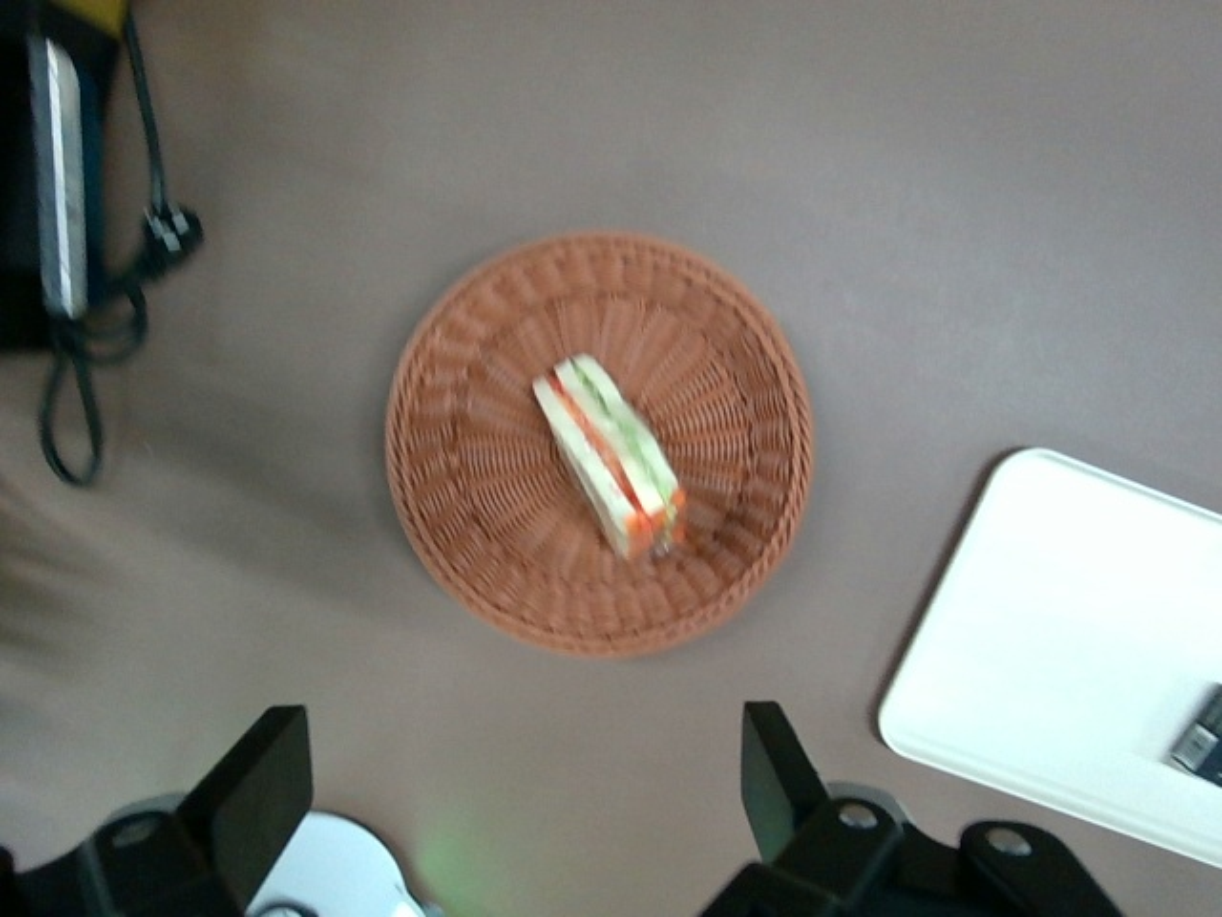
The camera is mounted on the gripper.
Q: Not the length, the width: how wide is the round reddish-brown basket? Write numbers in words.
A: twenty-nine centimetres
